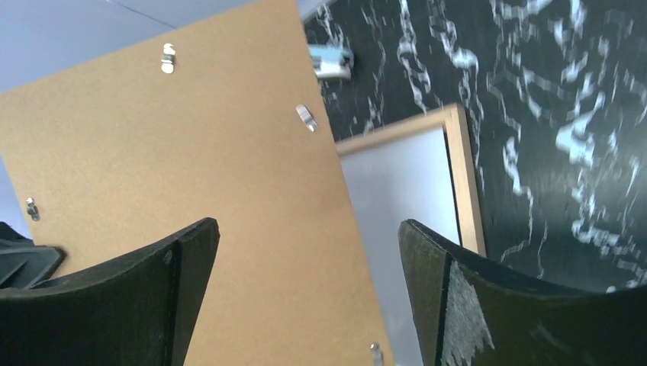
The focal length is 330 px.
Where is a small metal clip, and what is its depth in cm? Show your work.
Location: (304, 113)
Opposite edges: (298, 105), (316, 131)
Size in the image = sqrt((316 - 298)^2 + (131 - 105)^2) = 32 px
Real size ≈ 2.5 cm
Distance = focal length * real size / size in the image = 330 * 2.5 / 32 = 25.8 cm
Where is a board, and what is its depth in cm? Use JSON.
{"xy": [144, 150], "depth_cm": 28.1}
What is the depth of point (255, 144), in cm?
26.9
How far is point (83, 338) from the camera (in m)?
0.065
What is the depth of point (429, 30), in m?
0.384
